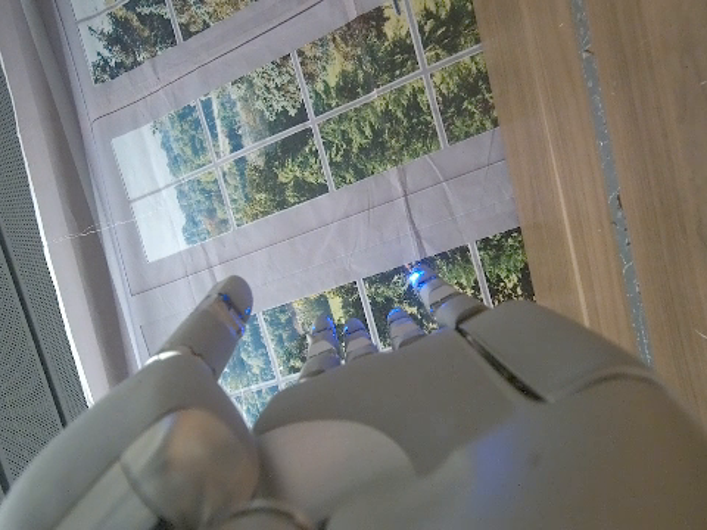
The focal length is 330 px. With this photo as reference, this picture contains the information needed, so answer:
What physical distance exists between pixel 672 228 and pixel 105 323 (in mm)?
839

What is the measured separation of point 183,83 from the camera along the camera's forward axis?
0.613 metres

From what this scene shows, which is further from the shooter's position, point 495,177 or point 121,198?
point 121,198

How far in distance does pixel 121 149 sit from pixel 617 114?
0.764m

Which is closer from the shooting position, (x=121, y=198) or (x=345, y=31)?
(x=345, y=31)

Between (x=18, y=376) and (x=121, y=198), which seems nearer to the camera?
(x=121, y=198)

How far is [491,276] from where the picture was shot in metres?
0.540

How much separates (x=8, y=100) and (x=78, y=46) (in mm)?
1001

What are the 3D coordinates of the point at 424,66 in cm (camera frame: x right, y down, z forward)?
(11.4, -29.0, 53.4)

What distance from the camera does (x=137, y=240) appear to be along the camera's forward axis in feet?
2.119

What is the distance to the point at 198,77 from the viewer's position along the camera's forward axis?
1.990ft

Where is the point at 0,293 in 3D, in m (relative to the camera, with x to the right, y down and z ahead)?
(-1.150, 0.087, 1.070)

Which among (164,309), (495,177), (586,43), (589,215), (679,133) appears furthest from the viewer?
(164,309)

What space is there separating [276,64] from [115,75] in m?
0.327

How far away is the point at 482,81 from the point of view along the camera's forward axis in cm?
52.1

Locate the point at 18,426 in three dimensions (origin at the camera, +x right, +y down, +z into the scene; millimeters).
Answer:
(-1051, 466, 1021)

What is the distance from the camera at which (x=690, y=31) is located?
0.174 metres

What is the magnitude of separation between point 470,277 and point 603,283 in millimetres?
234

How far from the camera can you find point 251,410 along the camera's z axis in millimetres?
622

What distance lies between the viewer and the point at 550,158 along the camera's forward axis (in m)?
0.366

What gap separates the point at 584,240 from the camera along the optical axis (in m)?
0.332

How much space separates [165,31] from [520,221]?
0.698 meters

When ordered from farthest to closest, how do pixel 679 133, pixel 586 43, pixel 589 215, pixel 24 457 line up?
pixel 24 457, pixel 589 215, pixel 586 43, pixel 679 133
